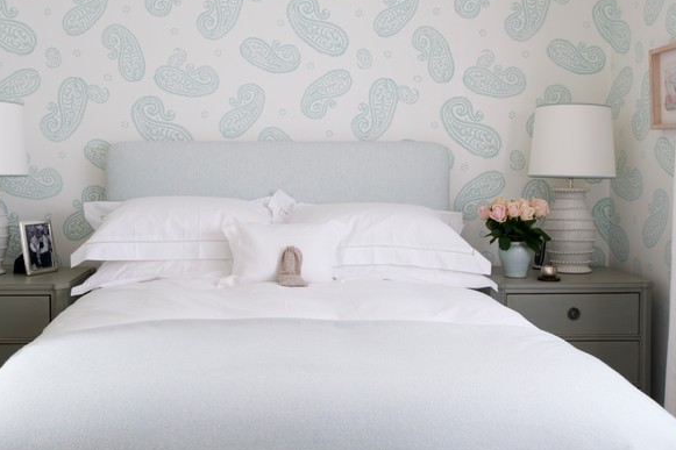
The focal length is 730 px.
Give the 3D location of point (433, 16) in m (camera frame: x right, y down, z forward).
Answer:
(0.46, -1.01, 3.52)

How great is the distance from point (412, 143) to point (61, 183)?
1687mm

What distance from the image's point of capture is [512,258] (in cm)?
328

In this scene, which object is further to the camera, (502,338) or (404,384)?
(502,338)

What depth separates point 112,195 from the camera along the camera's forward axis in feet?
10.8

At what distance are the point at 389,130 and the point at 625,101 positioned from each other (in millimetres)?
1091

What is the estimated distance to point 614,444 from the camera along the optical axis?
59.5 inches

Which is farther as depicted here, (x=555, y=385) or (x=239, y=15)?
(x=239, y=15)

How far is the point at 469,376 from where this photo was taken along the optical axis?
5.56 feet

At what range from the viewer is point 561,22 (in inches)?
141

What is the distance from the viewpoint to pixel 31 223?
311 centimetres

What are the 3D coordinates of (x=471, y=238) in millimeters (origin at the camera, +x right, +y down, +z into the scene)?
(641, 62, 3622)

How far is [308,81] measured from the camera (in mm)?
3477

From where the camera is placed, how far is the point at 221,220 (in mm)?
2976

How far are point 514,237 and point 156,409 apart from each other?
83.6 inches

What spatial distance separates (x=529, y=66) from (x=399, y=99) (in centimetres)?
65

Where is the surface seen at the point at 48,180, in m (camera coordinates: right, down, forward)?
(-1.39, -0.21, 3.40)

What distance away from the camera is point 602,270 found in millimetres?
3484

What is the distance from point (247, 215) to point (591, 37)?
1.92m

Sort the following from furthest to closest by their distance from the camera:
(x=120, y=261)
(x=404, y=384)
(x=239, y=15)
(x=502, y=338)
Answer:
(x=239, y=15), (x=120, y=261), (x=502, y=338), (x=404, y=384)

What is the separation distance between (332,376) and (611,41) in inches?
104

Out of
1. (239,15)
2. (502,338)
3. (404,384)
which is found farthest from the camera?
(239,15)

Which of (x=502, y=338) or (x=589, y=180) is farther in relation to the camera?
(x=589, y=180)
